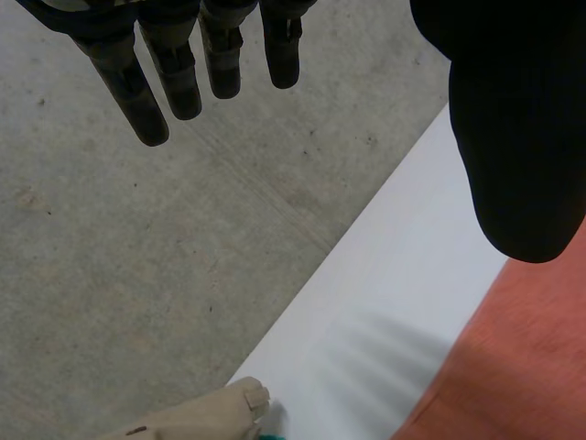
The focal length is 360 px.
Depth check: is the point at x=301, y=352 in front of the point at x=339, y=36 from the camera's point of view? Yes.
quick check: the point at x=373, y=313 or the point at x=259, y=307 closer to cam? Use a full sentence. For the point at x=373, y=313 versus the point at x=259, y=307, closer to the camera is the point at x=373, y=313.
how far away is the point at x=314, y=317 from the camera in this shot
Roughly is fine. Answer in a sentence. The distance from the camera to the point at x=314, y=317 comes out to 0.51 m.
